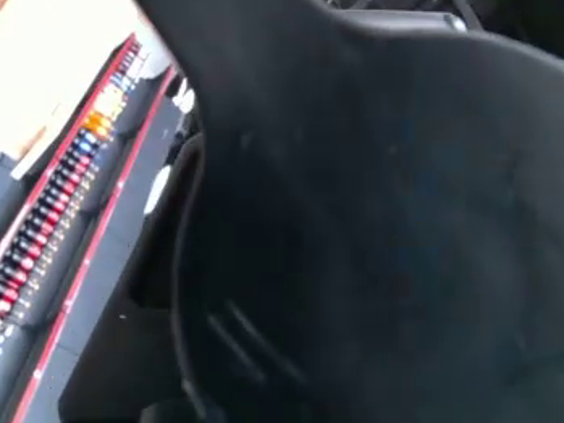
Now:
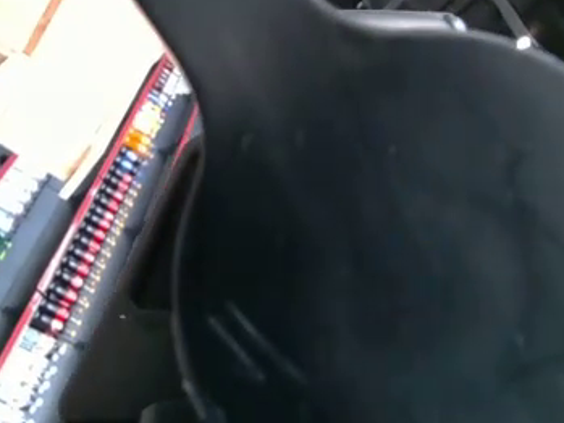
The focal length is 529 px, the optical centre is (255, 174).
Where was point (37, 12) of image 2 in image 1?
out of view
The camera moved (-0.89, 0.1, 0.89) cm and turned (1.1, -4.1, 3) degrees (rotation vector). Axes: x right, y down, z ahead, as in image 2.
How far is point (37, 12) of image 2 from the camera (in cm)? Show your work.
Same point in image 1: out of view, so can't triangulate
Estimated depth ≈ 80.2 cm
